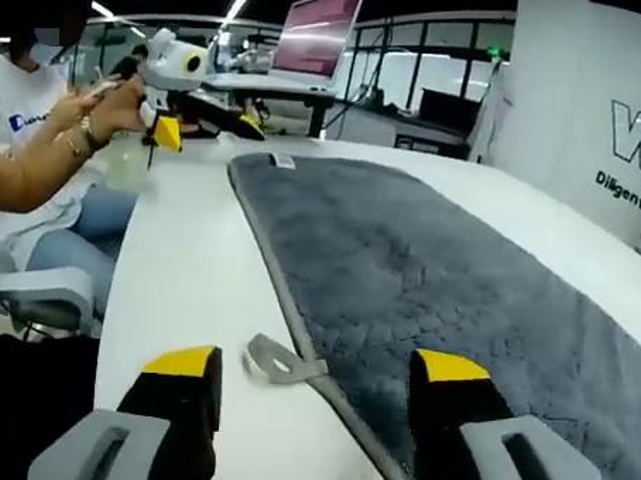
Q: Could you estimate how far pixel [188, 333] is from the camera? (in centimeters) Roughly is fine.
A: Around 15 centimeters.
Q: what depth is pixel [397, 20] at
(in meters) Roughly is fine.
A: Around 4.00 meters.
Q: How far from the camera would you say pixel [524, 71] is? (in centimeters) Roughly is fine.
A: Around 194 centimeters.
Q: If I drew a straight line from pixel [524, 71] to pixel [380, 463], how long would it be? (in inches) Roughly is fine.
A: Around 121 inches.
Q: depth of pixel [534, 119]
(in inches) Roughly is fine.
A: Around 79 inches.
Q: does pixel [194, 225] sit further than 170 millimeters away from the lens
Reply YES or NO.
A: YES.
